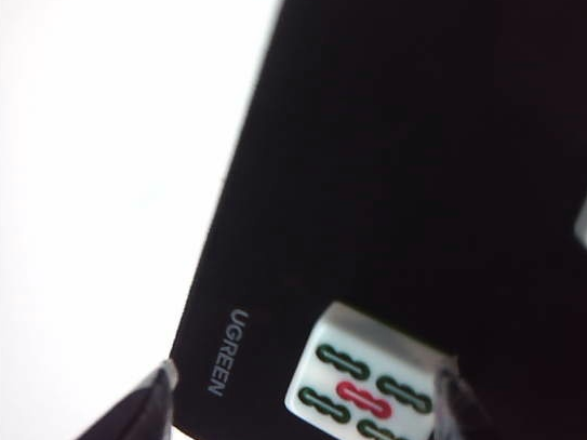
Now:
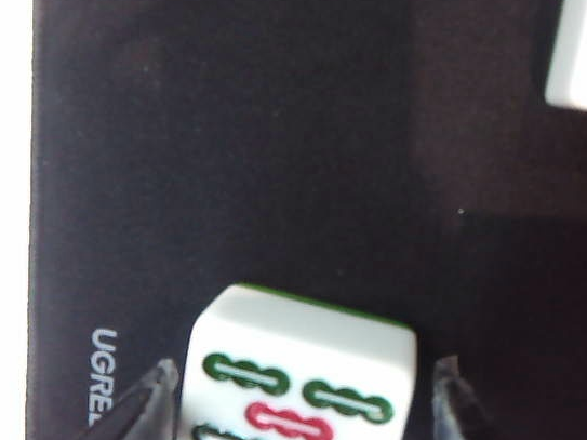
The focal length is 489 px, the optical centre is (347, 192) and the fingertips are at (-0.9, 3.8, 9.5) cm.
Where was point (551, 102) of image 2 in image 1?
[575, 234]
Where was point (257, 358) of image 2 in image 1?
[352, 353]
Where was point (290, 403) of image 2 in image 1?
[367, 387]
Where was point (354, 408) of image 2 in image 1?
[408, 399]
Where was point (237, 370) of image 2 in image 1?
[337, 358]
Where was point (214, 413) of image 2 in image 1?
[317, 382]
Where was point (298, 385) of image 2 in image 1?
[375, 377]
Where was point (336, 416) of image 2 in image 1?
[395, 402]
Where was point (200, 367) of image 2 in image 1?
[314, 350]
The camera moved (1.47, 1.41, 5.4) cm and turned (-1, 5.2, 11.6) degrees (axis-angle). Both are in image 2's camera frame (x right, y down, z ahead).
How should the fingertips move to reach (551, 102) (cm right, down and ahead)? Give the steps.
Match in image 1: (575, 234)
Lens distortion: small
Corrected for the turn = (575, 234) rotated by (1, -5.2, -11.6) degrees = (526, 184)
Parallax in y = 184 - 102 = 82 px
Pixels from centre = 184 - 192 = -8 px
Depth = (focal length * move down - pixels from centre * move ahead) / parallax = (489 * 1.41 - (-8) * 5.4) / 82 = (689.49 - (-43.2)) / 82 = 732.69 / 82 = 8.9 cm
Right of the camera = (x - centre x) * depth / focal length = (551 - 347) * 8.9 / 489 = 3.7 cm
Down from the camera = (y - centre y) * depth / focal length = (102 - 192) * 8.9 / 489 = -1.6 cm
From the fingertips = (right, down, depth) - fingertips = (3.7, -1.6, 8.9) - (-0.9, 3.8, 9.5) = (4.6, -5.4, -0.6) cm
Is that point where the fingertips would close? no
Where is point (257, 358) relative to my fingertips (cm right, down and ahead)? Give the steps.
Match in image 1: (352, 353)
Lens distortion: small
Corrected for the turn = (352, 353) rotated by (1, -5.2, -11.6) degrees = (339, 344)
Parallax in x = 339 - 257 = 82 px
Pixels from centre = 339 - 347 = -8 px
Depth = (focal length * move right - pixels from centre * move ahead) / parallax = (489 * 1.47 - (-8) * 5.4) / 82 = (718.83 - (-43.2)) / 82 = 762.03 / 82 = 9.3 cm
Right of the camera = (x - centre x) * depth / focal length = (257 - 347) * 9.3 / 489 = -1.7 cm
Down from the camera = (y - centre y) * depth / focal length = (358 - 192) * 9.3 / 489 = 3.2 cm
From the fingertips = (right, down, depth) - fingertips = (-1.7, 3.2, 9.3) - (-0.9, 3.8, 9.5) = (-0.8, -0.6, -0.2) cm
Is that point where the fingertips would close? yes
